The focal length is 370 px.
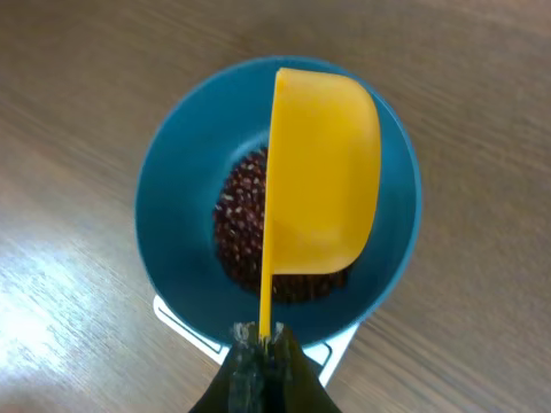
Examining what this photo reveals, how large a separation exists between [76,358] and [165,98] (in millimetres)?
265

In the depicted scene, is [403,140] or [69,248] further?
[69,248]

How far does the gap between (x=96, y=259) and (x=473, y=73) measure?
1.209 feet

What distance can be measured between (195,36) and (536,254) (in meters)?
0.35

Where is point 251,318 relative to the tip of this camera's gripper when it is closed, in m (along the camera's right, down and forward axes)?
(-0.014, 0.037, 0.143)

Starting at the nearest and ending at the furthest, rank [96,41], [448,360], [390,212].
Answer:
[390,212] → [448,360] → [96,41]

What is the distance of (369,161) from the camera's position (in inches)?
4.25

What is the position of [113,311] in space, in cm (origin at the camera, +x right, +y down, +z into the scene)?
(-15.1, 9.8, 34.4)

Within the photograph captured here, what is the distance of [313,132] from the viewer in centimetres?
10.5

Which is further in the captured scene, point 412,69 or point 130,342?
point 130,342

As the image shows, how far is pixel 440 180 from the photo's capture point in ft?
0.92

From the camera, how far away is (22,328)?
0.37 meters

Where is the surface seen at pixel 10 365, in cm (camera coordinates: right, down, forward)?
(-26.6, 16.0, 36.8)

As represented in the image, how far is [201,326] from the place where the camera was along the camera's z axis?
0.691ft

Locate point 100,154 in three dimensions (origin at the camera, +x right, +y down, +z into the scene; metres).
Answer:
(-0.180, -0.054, 0.380)

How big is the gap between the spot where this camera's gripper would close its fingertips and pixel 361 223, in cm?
4.1

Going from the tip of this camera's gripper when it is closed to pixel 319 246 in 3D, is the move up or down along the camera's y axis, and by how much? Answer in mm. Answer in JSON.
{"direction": "up", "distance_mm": 24}

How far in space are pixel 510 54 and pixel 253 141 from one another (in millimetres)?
207

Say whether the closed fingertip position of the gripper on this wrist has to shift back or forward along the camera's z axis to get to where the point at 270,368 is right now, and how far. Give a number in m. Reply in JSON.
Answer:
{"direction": "back", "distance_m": 0.021}

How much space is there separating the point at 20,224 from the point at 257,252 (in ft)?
0.97

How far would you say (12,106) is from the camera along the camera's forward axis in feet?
1.42

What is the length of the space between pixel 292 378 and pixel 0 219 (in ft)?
1.51

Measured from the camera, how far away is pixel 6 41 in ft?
1.50

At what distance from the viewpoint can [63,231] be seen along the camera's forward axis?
37.7 cm

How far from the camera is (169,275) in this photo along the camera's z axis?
233mm

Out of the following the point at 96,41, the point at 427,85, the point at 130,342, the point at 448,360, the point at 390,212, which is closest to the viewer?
the point at 390,212

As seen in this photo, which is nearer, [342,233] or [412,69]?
[342,233]
